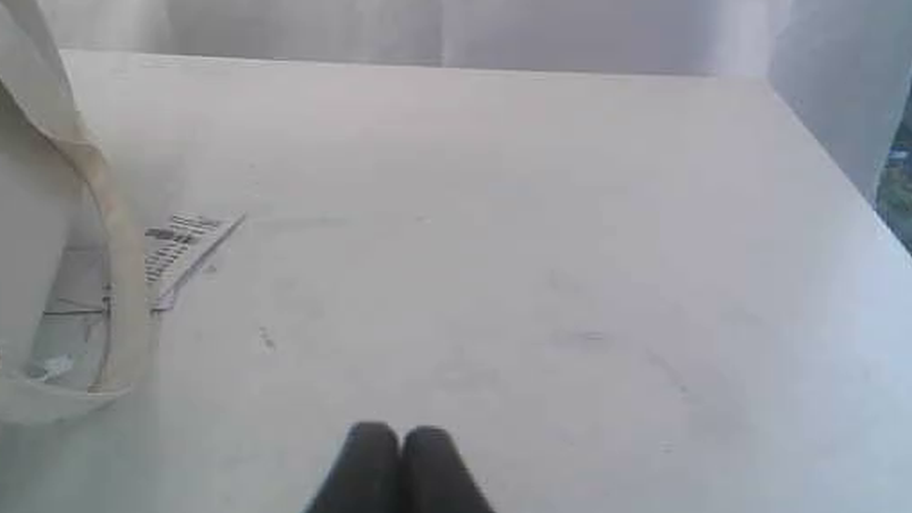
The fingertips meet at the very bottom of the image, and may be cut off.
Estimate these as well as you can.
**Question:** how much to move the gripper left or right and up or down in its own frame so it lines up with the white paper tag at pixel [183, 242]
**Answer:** You'd move 115 mm to the left and 90 mm down.

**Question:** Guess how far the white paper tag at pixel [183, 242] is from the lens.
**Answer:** Its depth is about 489 mm.

